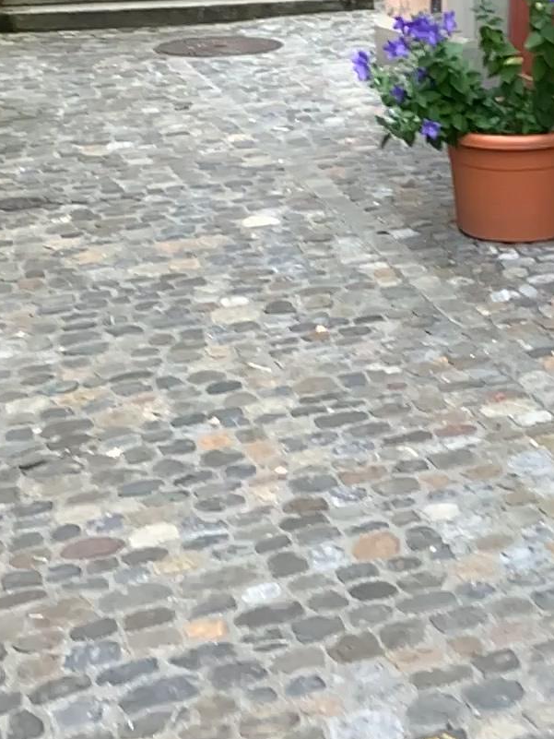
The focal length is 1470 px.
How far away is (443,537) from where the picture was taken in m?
3.01

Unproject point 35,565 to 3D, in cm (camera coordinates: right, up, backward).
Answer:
(-49, -39, -302)

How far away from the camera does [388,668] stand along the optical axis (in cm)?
261

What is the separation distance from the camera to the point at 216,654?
8.81 feet

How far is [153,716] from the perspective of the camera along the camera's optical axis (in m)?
2.53

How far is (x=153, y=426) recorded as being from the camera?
357 centimetres

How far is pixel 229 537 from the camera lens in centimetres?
307

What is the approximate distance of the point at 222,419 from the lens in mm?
3590

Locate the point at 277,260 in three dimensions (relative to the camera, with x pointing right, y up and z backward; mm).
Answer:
(4, 340, -4600)

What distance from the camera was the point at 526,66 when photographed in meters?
4.52

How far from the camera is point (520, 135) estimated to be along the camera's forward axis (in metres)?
4.44
